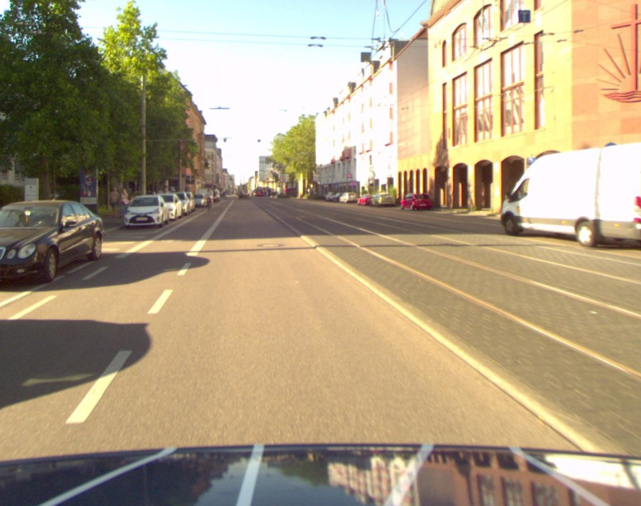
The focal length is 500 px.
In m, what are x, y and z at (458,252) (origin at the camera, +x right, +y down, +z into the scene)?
(3.25, -0.08, 12.72)

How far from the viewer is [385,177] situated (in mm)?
59226

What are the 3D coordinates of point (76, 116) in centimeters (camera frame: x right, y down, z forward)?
(-1103, -612, 2067)

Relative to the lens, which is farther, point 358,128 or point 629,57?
point 358,128

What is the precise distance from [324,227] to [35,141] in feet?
42.9

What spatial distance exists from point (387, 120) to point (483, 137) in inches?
852

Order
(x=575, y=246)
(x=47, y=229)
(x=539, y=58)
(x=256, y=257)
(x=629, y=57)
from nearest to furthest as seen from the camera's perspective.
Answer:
(x=47, y=229) → (x=256, y=257) → (x=575, y=246) → (x=629, y=57) → (x=539, y=58)

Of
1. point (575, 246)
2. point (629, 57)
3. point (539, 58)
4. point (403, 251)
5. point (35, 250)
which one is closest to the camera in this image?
point (35, 250)

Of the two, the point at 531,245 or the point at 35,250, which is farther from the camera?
the point at 531,245

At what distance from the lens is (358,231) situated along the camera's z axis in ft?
60.5

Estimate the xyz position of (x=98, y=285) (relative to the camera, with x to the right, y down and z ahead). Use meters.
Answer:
(-4.21, 0.59, 9.03)

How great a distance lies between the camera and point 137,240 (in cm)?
1723

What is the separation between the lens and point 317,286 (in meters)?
8.62

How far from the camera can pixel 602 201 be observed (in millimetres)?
13659

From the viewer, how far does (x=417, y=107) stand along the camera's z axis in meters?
53.8

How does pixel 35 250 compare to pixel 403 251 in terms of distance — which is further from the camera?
pixel 403 251

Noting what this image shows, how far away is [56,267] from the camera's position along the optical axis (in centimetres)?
894

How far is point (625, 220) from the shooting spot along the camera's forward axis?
1302 cm

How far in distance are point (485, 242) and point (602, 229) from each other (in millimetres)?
2830

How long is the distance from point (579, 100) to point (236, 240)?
19362 millimetres

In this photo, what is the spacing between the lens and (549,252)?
13.2 meters

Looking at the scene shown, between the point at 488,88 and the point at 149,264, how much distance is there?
3034cm

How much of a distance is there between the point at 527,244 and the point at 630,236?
248 centimetres
